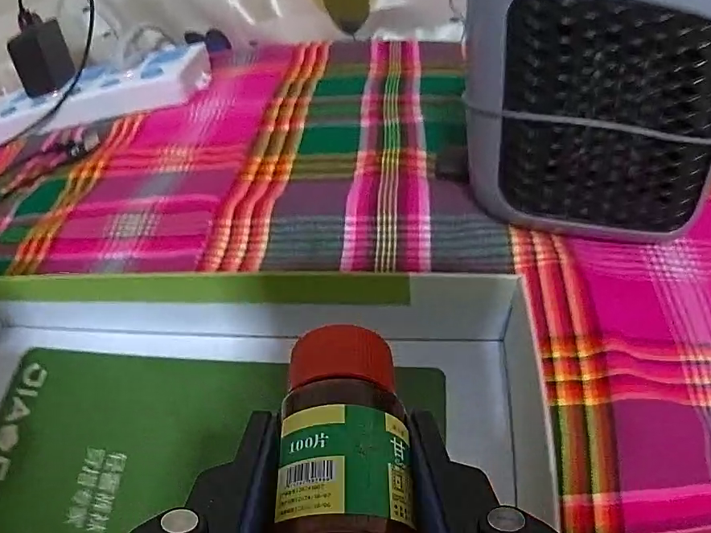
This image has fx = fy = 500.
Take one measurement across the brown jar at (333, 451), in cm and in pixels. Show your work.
True size ≈ 2.7 cm
Opposite edges: (281, 451), (408, 451)
Size in the image = 408 − 281 = 127 px
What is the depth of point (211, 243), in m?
0.232
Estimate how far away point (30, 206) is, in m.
0.285
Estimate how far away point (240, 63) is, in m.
0.393
